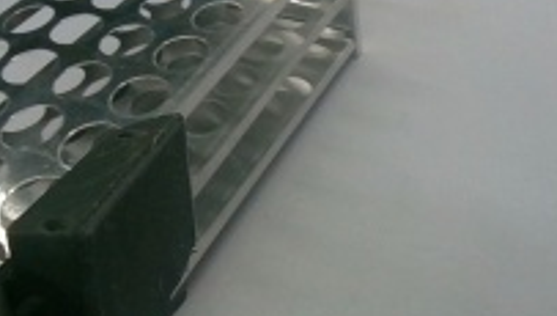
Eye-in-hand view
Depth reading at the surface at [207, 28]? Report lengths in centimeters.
22.1
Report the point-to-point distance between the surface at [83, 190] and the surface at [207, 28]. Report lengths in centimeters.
15.0
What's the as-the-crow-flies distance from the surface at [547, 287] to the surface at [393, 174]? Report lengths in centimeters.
7.9
